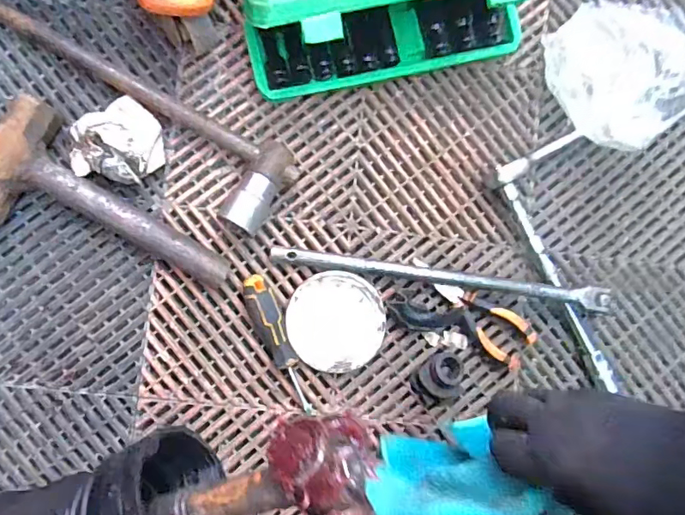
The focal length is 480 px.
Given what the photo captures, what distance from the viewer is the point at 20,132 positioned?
42.5cm

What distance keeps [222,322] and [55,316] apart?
0.17m

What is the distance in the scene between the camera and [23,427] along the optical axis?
437 mm

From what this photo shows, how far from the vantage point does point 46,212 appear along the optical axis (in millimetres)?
468

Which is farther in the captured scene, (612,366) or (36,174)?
(612,366)

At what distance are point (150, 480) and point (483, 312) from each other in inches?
15.42

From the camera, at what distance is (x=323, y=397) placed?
1.660 ft

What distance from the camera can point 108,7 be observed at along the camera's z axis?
0.50 m

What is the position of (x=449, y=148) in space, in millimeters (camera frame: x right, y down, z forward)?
(115, -119, 560)

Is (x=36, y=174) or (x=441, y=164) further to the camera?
(x=441, y=164)

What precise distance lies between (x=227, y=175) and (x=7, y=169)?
21.1 cm

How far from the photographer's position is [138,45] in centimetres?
50.0

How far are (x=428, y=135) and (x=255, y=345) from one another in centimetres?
29.8

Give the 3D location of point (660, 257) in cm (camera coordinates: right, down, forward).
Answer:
(35.3, 0.1, 59.5)

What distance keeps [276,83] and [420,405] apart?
371 millimetres

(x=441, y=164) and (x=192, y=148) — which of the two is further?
(x=441, y=164)

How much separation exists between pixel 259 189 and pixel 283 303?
0.12 metres

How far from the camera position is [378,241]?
0.53 metres

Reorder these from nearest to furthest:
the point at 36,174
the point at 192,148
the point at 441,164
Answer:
the point at 36,174 < the point at 192,148 < the point at 441,164

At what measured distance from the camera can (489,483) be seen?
376 mm

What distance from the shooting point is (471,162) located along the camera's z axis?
56.3 cm

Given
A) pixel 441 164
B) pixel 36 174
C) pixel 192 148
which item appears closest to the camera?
pixel 36 174

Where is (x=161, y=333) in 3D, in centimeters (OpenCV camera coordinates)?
(-18.7, 7.8, 47.4)
